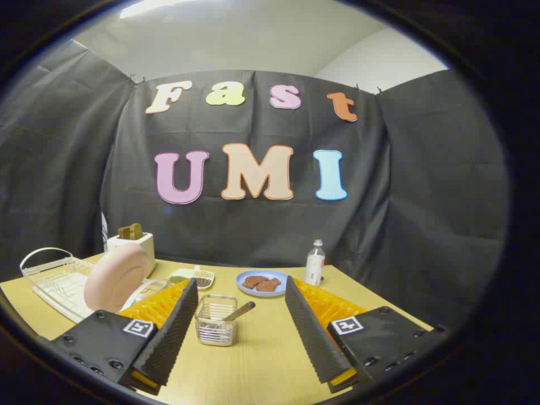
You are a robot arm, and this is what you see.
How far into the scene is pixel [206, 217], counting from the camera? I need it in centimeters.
89.3
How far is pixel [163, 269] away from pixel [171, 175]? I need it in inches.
22.5
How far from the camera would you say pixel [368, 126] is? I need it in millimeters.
990
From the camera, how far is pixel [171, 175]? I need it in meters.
0.889
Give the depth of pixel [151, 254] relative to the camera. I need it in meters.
0.581
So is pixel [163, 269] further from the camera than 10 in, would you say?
yes
